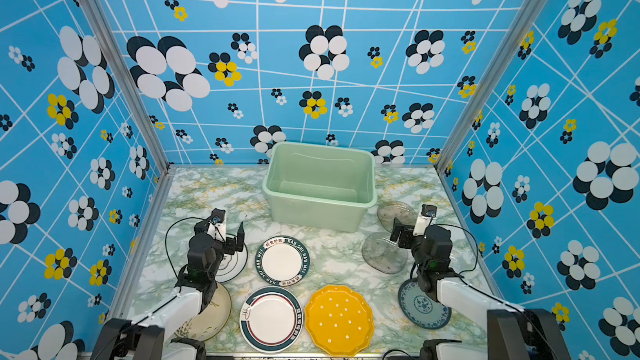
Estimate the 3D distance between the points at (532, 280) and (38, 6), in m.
1.415
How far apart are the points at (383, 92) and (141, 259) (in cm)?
101.2
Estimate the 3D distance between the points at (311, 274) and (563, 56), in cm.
88.1
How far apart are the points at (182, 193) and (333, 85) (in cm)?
69.9
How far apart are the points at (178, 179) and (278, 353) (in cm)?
76.6
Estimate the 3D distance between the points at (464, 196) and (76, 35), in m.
1.360
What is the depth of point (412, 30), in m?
0.855
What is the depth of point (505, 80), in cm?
90.4
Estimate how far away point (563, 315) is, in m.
0.720
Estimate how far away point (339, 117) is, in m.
1.086
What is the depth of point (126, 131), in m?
0.996
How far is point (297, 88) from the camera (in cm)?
99.9
